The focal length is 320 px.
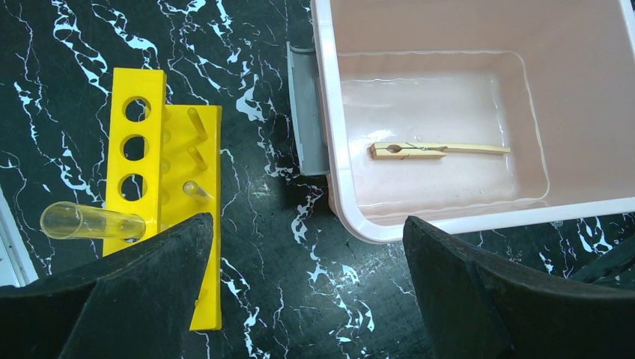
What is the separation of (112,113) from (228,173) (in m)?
0.128

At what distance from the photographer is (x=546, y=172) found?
0.368 meters

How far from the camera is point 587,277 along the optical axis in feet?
1.338

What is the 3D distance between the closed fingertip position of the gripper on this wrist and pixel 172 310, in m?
0.066

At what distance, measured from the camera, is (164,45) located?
1.189ft

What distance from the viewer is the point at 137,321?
0.086m

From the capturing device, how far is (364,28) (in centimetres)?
30.9

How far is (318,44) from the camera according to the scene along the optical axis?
236mm

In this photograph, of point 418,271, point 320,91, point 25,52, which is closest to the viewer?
point 418,271

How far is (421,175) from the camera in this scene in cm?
38.6

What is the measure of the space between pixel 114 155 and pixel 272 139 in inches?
6.37

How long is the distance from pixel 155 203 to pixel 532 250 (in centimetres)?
42.9

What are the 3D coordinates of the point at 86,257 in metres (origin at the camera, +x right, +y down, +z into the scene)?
(-0.224, 0.075, 0.318)

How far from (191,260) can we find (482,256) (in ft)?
0.329

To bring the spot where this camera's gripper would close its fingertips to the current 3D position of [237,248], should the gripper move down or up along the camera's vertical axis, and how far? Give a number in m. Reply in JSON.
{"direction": "down", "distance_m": 0.052}

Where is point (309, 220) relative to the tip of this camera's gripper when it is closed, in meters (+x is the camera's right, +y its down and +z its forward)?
(0.000, 0.024, 0.210)

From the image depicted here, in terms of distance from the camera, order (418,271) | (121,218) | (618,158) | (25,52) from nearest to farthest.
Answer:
(418,271)
(121,218)
(618,158)
(25,52)

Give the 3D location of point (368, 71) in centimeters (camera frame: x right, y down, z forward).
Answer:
(6.8, -13.3, 38.5)

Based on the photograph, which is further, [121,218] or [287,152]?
[287,152]

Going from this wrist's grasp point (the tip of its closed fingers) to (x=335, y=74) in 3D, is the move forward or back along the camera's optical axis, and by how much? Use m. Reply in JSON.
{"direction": "forward", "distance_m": 0.083}

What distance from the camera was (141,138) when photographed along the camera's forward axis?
13.52 inches

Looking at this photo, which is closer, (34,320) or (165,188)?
(34,320)

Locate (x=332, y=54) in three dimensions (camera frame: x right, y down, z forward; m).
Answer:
(0.015, -0.093, 0.234)

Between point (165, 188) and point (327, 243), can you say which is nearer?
point (165, 188)

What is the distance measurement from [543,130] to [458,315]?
0.367 metres

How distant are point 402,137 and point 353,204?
0.658 feet

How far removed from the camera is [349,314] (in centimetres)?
35.1
